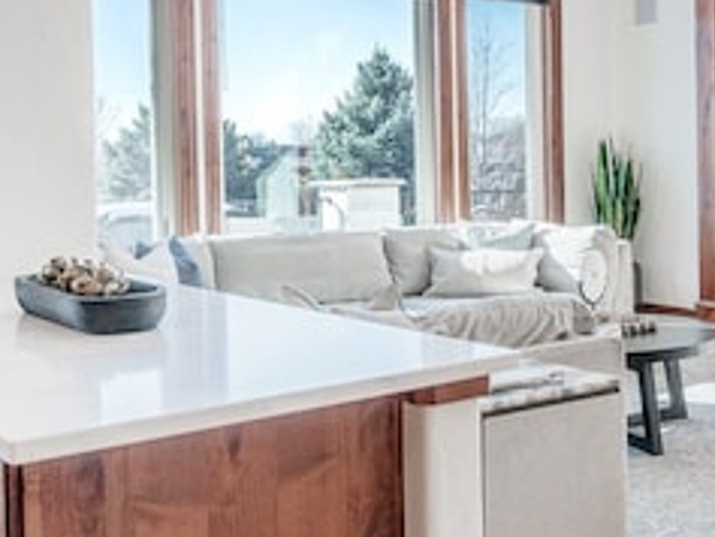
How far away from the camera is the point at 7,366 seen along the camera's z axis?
199 cm

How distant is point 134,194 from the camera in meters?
6.37

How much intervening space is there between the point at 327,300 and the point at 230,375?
389 cm

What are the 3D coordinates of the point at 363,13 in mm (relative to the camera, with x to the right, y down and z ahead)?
(49, -1553, 6983)

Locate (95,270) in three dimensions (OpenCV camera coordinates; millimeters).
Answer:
(-519, -2, 2492)

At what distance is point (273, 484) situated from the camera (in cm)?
179

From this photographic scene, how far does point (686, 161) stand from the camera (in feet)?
23.6

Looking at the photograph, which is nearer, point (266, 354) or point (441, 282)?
point (266, 354)

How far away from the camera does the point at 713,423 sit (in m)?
4.74

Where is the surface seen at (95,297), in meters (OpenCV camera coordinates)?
(-0.48, 0.05, 2.30)

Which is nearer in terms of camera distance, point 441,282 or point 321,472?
point 321,472

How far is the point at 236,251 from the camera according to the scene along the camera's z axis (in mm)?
5665

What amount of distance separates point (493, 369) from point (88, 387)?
611mm

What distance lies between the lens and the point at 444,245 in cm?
618

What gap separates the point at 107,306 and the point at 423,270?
3978 mm

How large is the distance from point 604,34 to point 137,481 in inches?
260

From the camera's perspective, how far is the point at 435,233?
629 cm

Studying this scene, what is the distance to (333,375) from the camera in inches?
70.6

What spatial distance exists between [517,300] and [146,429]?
3.95m

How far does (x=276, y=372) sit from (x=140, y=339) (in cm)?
47
